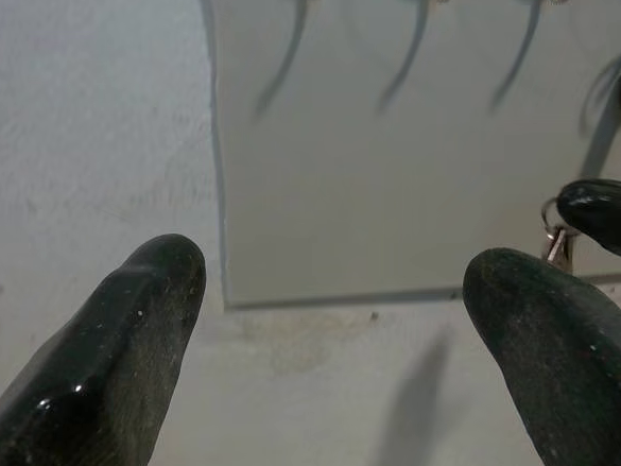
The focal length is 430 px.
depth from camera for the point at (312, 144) 22.6 centimetres
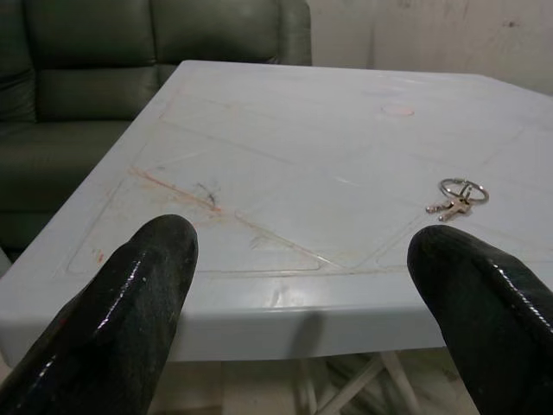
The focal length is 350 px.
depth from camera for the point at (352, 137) 43.0 centimetres
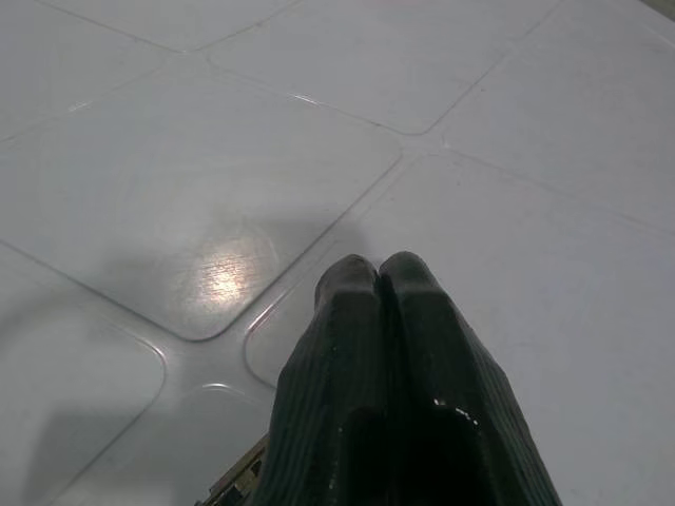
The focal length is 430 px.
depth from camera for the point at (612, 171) 15.9 centimetres
